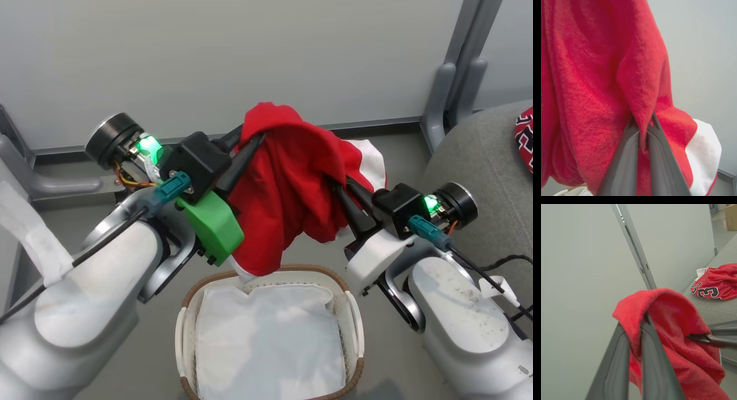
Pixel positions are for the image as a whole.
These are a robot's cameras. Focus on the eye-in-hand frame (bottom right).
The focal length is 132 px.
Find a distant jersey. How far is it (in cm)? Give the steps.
Position in the image: (718, 283)
Edge pixels: (718, 267), (723, 300)
Apparent size = √((723 − 718)² + (300 − 267)²) = 33 px
True size ≈ 13.2 cm
Distance = focal length × true size ÷ apparent size = 132 × 13.2 ÷ 33 = 52.8 cm
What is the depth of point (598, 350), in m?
0.702
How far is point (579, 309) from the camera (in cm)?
61.7
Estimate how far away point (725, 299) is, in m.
0.491
